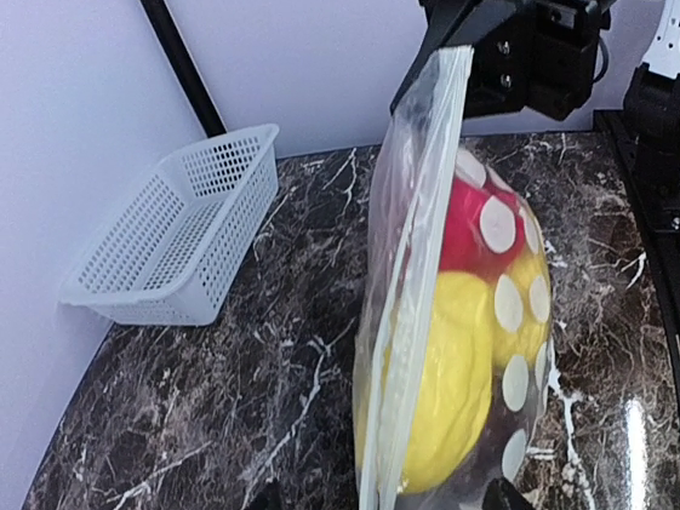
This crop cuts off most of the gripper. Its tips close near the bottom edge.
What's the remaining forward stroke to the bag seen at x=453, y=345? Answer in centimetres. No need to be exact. 8 centimetres
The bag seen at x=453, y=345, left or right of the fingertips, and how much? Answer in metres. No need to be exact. right: 0.03 metres
